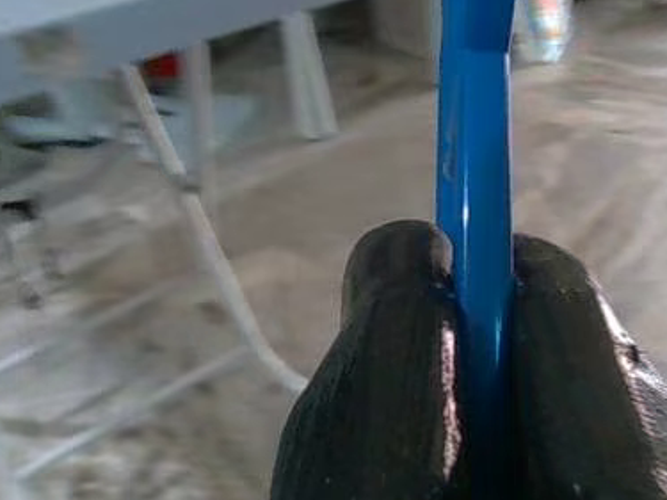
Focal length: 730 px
Input: Is the camera more than 700 mm away from the spot at x=253, y=344?
A) No
B) Yes
Output: B
Input: Depth of the spot at x=214, y=15 from the viewer?
A) 1075 mm
B) 230 mm
C) 106 mm
D) 497 mm
Output: D
Input: please estimate depth for the spot at x=470, y=82
A) 37 mm
B) 55 mm
C) 117 mm
D) 80 mm
Output: D
Input: Work out how far the spot at x=511, y=273 is from the camera's viewpoint.
A) 52 mm
B) 76 mm
Output: B
